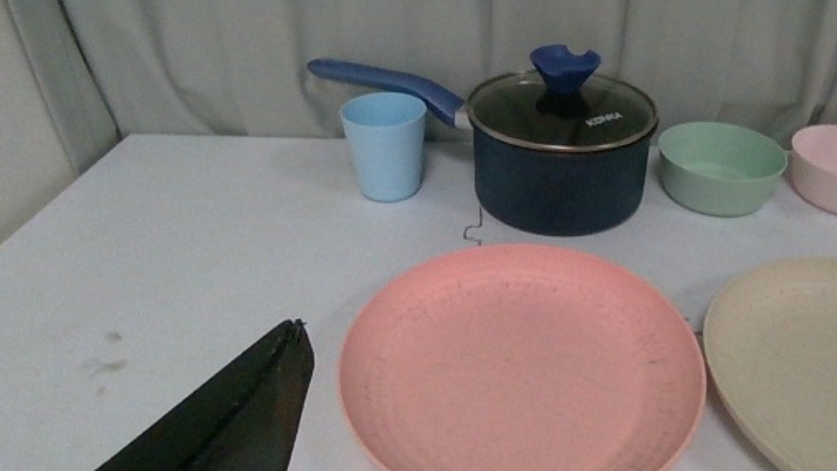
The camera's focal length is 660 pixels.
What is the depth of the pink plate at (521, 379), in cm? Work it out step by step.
True size ≈ 21.9 cm
Edges: (339, 385), (705, 385)
Apparent size = 705 - 339 = 366 px
Depth = focal length · true size / apparent size = 660 · 21.9 / 366 = 39.5 cm
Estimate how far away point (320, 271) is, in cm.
53.3
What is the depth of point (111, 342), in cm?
45.9
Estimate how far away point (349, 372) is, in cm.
41.0
